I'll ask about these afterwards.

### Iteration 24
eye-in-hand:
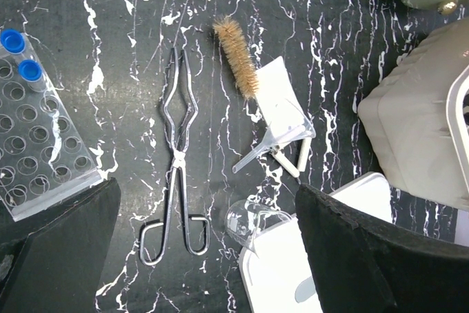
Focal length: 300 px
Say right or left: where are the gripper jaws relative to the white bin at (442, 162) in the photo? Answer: left
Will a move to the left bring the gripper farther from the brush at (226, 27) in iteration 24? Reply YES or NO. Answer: YES

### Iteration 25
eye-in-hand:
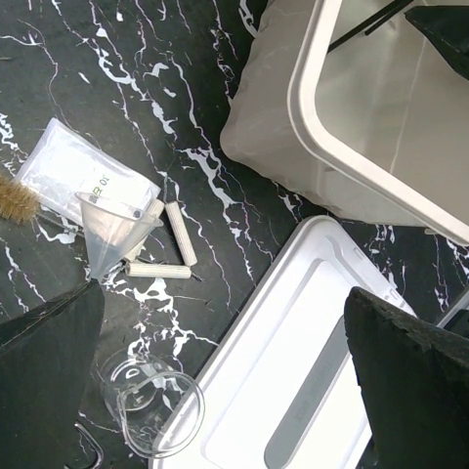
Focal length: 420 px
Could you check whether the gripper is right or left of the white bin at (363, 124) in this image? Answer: left
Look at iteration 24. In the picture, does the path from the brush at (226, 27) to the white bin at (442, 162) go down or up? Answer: down
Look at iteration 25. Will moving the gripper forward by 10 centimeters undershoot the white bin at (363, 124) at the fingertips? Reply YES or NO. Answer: YES
